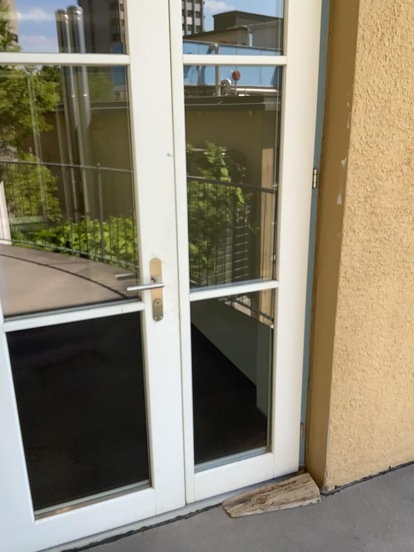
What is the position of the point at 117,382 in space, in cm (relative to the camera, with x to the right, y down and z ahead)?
(-53, 64, 304)

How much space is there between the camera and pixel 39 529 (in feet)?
5.99

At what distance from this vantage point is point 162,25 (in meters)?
1.52

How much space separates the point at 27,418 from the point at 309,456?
1.50m

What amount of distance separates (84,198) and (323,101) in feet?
10.7

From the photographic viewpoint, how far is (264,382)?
2.16m

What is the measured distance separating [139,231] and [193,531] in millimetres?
1189

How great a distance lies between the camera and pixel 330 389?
2.04 metres

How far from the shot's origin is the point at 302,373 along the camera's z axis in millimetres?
2152

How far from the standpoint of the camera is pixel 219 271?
2.95 metres

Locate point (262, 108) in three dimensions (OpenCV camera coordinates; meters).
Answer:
(0.28, -0.86, 2.61)

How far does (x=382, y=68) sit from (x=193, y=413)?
6.16 ft

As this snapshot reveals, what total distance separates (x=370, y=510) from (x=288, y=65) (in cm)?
173

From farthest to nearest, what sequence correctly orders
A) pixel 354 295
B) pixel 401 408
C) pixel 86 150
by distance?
pixel 86 150 > pixel 401 408 > pixel 354 295

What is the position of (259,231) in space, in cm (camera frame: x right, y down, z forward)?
(29, -25, 282)

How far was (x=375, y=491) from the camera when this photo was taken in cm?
216

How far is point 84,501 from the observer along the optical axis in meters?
1.93

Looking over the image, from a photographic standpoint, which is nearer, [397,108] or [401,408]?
[397,108]

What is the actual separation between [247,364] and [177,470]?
3.61 ft

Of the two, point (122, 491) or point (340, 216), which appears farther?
point (122, 491)

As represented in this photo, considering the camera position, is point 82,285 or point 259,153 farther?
point 259,153

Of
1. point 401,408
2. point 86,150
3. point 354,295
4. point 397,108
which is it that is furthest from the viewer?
point 86,150

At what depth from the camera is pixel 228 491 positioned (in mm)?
2122
